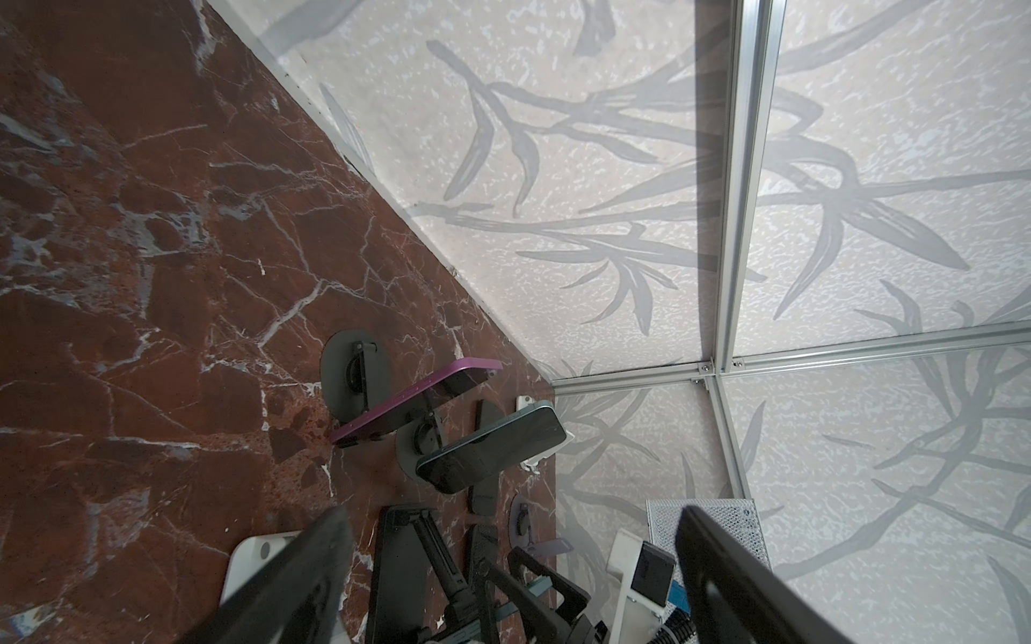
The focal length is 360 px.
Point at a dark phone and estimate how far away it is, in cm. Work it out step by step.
Location: (528, 432)
Edge pixels: (426, 480), (557, 418)
Size in pixels = √((557 - 426)² + (480 - 418)²) = 145 px
Actual size ≈ 14.6 cm
Depth = focal length × actual size / size in pixels = 360 × 14.6 / 145 = 36.2 cm
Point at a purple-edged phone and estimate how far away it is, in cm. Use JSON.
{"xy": [467, 372], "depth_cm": 27.4}
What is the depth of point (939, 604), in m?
0.552
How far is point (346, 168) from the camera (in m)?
0.379
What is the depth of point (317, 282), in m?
0.324
